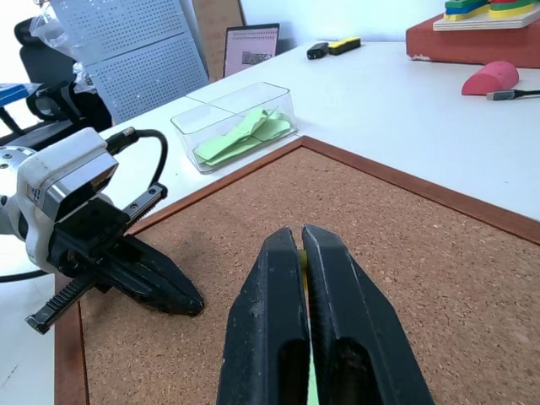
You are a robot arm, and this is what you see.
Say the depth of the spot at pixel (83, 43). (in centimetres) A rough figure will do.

The spot at pixel (83, 43) sits about 120 centimetres away.

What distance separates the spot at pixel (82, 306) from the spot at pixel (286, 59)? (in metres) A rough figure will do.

Somewhere around 0.72 metres.

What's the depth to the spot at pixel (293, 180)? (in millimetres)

It's roughly 321 millimetres from the lens.

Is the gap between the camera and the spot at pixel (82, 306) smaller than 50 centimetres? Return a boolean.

true

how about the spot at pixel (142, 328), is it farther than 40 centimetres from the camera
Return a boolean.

false

